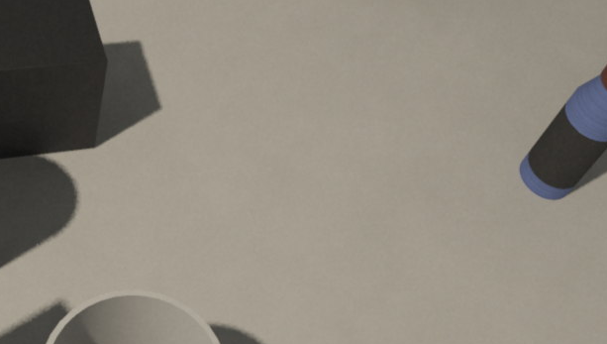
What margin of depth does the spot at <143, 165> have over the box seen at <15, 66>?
Roughly 9.4 centimetres

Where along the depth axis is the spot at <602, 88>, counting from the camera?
Roughly 64.8 centimetres

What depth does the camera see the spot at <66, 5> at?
Roughly 59.0 centimetres

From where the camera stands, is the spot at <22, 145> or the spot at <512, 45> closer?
The spot at <22, 145>

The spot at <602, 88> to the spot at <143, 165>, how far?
Roughly 31.6 centimetres

